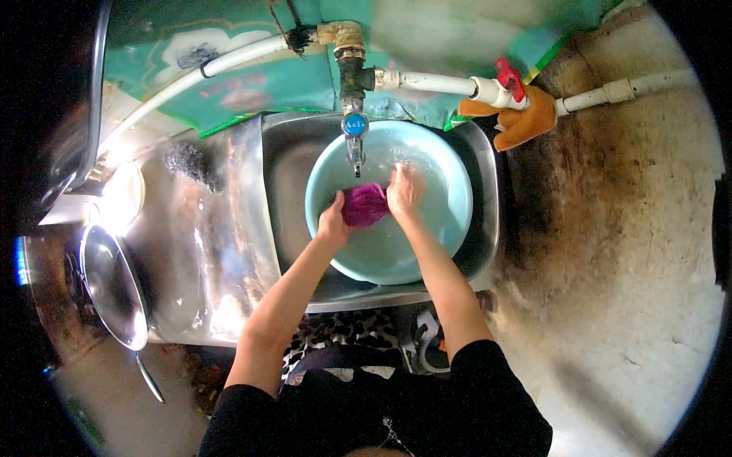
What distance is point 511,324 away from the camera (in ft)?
1.875

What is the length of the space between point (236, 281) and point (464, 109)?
1.732ft

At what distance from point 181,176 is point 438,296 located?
571 millimetres

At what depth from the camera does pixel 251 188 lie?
382 mm

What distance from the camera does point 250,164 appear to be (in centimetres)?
37.4

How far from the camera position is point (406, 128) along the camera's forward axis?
0.453m

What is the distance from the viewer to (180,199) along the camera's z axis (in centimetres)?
37.0

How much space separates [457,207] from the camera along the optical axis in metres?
0.486

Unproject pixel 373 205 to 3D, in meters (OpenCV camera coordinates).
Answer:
(-0.004, -0.057, 0.500)

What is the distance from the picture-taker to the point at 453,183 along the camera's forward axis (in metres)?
0.480

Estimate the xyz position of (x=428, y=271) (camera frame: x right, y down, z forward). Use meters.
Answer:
(0.091, 0.068, 0.393)

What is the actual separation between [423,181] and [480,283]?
0.848 feet

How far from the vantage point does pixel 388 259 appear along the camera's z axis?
0.488 meters

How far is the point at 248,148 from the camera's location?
0.369 metres

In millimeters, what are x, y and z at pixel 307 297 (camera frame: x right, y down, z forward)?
(-113, 109, 370)
